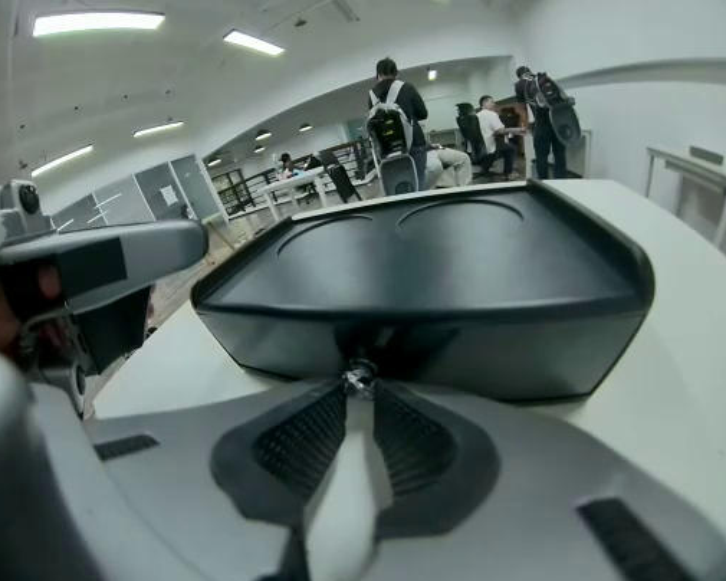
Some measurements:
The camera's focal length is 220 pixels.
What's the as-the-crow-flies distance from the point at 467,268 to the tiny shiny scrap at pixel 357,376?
Roughly 7.4 cm
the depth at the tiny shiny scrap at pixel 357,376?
Roughly 10.7 cm
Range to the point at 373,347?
Roughly 10.2 cm
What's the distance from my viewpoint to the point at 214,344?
Roughly 20.8 cm
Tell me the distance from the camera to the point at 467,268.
Roughly 9.0 cm
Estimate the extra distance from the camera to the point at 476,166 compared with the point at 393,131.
Roughly 131.1 cm
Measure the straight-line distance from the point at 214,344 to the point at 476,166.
Roughly 364.7 cm
